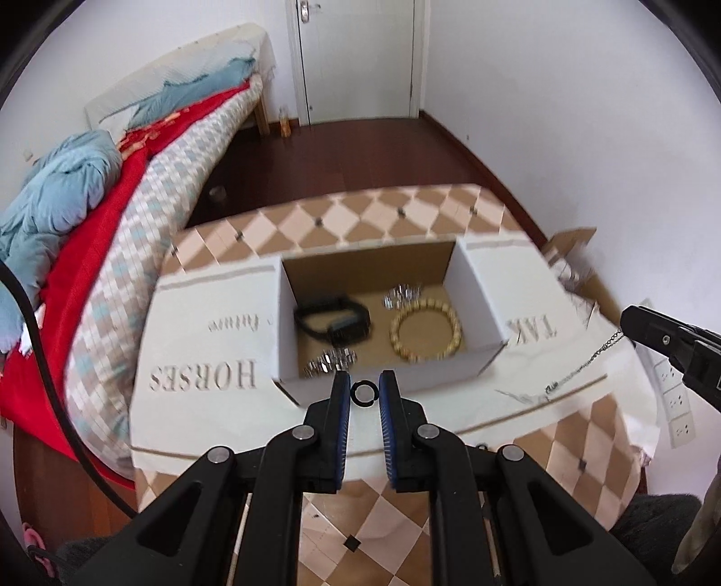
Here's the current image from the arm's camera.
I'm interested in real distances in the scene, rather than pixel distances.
**Question:** I want to know how far pixel (157, 372) is from pixel (161, 462). Tell me briefly.
**Answer:** Roughly 4.2 inches.

**Question:** Given pixel (422, 445) and pixel (545, 288), return the one closer to the camera. Tell me briefly.
**Answer:** Looks like pixel (422, 445).

**Question:** How distant is pixel (545, 288) from pixel (475, 127)? Tell me briefly.
**Answer:** I get 52.5 inches.

**Question:** How far away does pixel (161, 462) sit from the point where this was shot? Tell me briefly.
**Answer:** Estimated at 7.7 inches.

